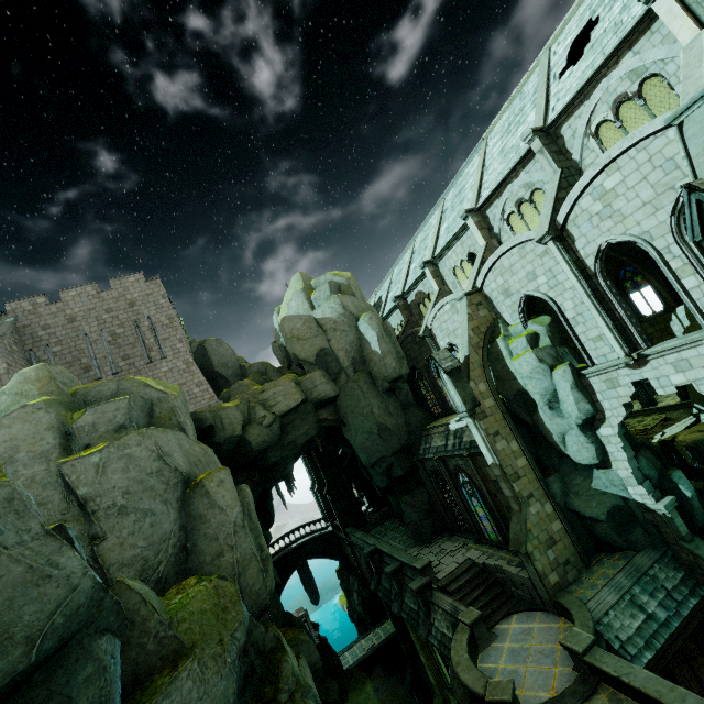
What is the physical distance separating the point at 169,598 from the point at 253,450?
39.7 feet

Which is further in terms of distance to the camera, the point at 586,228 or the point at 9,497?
the point at 586,228

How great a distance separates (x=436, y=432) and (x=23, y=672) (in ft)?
72.5

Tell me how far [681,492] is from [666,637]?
6005 millimetres

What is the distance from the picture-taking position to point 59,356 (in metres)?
24.1

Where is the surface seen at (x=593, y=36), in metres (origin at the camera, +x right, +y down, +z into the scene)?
(11.29, -14.73, 16.45)

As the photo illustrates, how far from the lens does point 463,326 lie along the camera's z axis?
1995 centimetres

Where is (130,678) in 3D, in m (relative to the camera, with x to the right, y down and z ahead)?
(-5.09, 7.49, 8.09)

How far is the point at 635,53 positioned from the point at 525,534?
68.3ft

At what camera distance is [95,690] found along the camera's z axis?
21.1ft

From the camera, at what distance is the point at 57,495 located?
39.2 ft

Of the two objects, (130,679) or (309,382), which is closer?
(130,679)

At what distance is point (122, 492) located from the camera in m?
12.1

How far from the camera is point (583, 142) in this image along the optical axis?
54.4ft

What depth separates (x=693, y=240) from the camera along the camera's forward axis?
8.02 meters

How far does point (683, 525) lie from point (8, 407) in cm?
2838

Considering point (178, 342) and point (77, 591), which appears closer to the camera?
point (77, 591)

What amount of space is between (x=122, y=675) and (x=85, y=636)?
2581 mm

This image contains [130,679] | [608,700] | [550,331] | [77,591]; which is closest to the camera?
[77,591]

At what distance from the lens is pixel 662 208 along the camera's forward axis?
12195mm

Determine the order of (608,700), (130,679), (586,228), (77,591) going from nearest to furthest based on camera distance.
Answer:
(77,591)
(130,679)
(608,700)
(586,228)

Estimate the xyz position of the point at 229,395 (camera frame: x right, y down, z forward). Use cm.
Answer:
(-932, 330, 2673)

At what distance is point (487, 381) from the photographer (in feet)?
61.3
